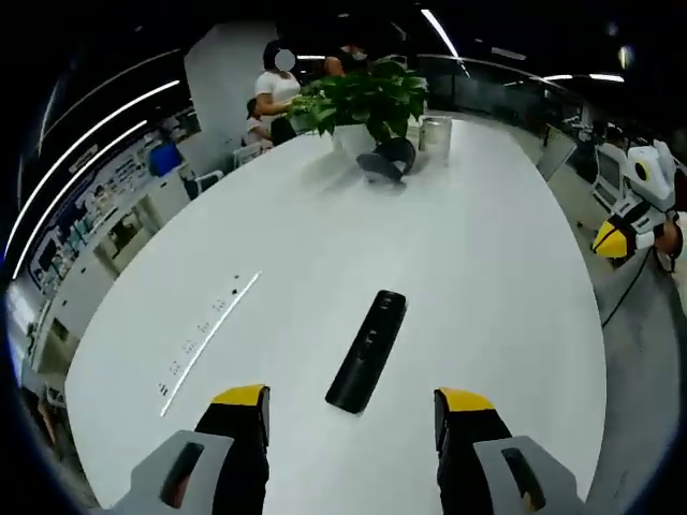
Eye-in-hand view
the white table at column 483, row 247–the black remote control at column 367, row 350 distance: 25.2 centimeters
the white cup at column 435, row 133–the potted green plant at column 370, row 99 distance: 22.5 centimeters
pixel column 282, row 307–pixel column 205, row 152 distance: 172.5 centimeters
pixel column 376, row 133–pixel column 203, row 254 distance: 50.1 centimeters
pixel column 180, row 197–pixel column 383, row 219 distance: 223.7 centimeters
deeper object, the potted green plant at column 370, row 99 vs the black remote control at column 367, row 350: The potted green plant
